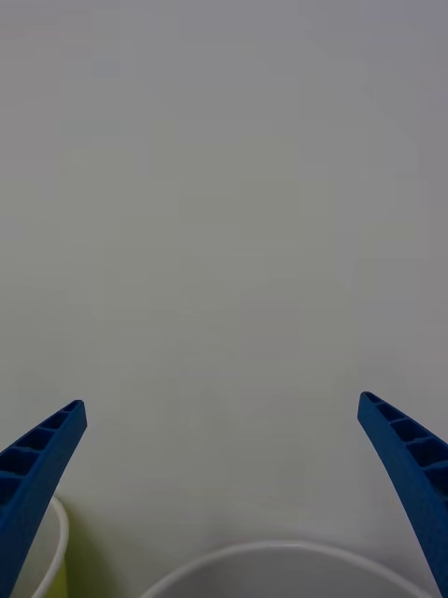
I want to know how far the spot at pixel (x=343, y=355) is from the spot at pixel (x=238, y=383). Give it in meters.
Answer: ~0.066 m
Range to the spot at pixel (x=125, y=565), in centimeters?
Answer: ~30.8 cm
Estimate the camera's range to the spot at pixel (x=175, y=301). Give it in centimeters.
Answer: ~23.1 cm
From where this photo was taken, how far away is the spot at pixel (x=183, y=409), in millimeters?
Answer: ~249 mm
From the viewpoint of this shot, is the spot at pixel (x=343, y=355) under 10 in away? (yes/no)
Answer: yes
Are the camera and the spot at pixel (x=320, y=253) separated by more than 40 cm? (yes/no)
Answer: no
